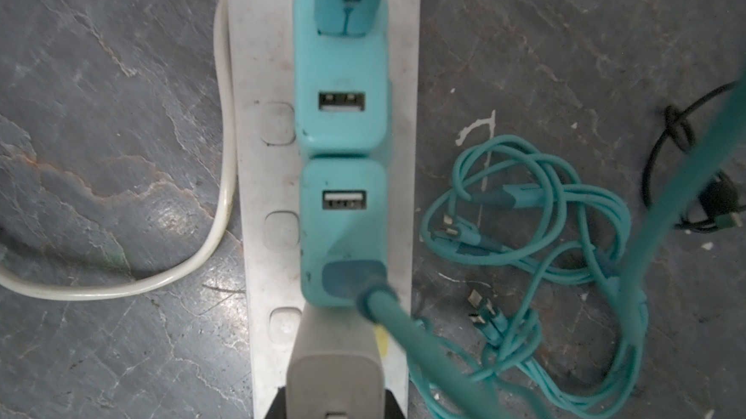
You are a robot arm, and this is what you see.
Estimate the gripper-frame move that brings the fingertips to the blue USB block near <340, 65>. right: 0.001 m, up: 0.092 m, forward: 0.025 m
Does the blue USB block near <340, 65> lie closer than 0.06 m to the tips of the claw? no
